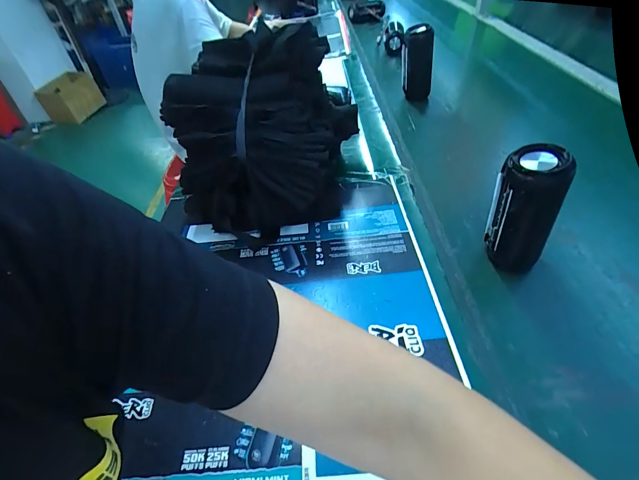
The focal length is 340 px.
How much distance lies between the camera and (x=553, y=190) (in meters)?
0.336

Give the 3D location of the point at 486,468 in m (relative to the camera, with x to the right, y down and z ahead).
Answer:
(0.092, 0.126, 0.189)

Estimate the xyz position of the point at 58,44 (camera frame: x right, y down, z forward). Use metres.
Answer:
(-1.402, -1.053, 1.848)

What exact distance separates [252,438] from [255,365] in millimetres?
182

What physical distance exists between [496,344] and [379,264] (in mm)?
153

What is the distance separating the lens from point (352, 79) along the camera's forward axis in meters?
0.795

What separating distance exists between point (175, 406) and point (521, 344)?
35.1 cm

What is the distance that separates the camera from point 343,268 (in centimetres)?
44.0

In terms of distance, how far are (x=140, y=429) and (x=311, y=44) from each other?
1.399 ft

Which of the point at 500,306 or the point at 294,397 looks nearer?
the point at 294,397

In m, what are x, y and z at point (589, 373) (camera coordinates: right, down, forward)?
(0.257, 0.127, 0.327)

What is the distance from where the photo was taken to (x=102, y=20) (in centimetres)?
201.9

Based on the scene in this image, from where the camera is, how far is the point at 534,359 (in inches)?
13.53

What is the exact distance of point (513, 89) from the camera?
3.369ft

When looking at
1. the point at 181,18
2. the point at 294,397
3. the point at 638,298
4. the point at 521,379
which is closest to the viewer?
the point at 294,397

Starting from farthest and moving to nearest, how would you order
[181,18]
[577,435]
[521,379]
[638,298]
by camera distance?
[181,18]
[638,298]
[521,379]
[577,435]

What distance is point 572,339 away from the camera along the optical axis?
0.354 metres

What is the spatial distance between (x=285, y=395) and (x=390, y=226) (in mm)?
343

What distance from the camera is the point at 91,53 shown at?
204.6 cm

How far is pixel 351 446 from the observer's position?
192 millimetres

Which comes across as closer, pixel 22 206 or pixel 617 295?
pixel 22 206

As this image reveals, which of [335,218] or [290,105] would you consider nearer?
[290,105]

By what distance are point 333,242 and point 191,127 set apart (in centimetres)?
22.7
